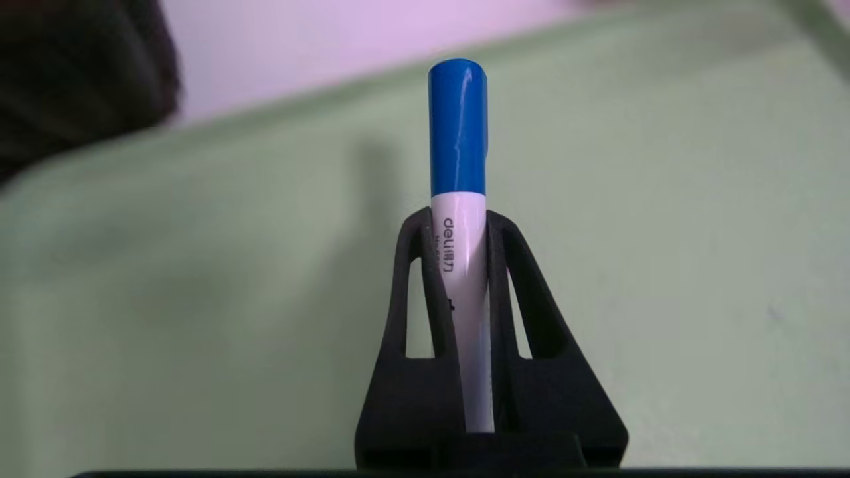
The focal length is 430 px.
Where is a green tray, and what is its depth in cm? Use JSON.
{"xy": [664, 265], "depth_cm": 17.2}
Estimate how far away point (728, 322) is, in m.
0.165
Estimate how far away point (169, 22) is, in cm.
20.5
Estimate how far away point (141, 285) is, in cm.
16.2
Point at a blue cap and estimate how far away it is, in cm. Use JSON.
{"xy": [459, 133], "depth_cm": 11.8}
